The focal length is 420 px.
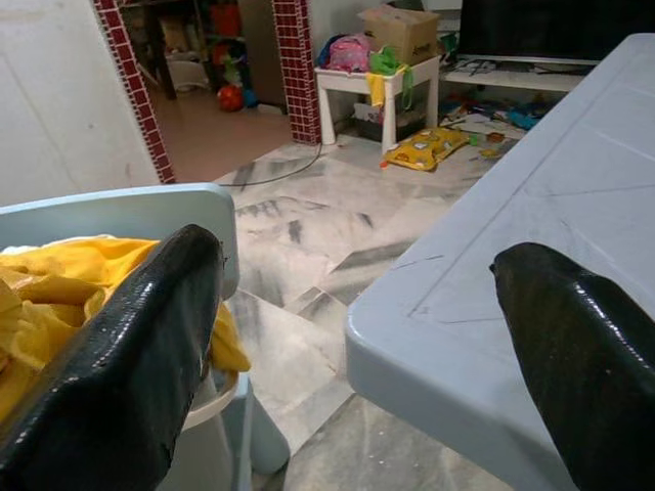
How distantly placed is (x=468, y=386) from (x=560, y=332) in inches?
4.28

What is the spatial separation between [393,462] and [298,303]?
1.762 feet

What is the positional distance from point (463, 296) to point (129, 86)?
4.877ft

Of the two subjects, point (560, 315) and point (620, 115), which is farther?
point (620, 115)

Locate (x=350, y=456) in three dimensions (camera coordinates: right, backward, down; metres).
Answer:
(0.048, -0.886, 0.458)

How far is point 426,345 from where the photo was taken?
195 millimetres

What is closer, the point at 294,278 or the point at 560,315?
the point at 560,315

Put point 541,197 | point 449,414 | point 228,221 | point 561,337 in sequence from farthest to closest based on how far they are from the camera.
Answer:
point 228,221, point 541,197, point 449,414, point 561,337

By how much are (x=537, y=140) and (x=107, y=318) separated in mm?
381

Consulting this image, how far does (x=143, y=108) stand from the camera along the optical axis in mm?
1438

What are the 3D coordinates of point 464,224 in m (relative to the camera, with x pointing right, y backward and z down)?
(0.085, -0.260, -0.011)

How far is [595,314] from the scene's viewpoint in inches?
2.71

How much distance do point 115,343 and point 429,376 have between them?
0.150m

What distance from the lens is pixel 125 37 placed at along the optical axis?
4.376 feet

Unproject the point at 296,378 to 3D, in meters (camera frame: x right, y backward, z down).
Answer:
(-0.080, -1.052, 0.345)

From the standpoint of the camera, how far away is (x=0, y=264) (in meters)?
0.423

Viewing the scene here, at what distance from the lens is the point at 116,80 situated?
4.467 ft

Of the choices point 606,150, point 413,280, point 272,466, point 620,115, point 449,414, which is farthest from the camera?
point 272,466

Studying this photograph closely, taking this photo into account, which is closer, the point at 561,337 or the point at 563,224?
the point at 561,337

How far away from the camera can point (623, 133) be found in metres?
0.366

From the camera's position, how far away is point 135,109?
1.422m

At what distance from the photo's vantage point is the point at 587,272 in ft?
0.252

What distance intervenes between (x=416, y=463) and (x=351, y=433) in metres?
0.150
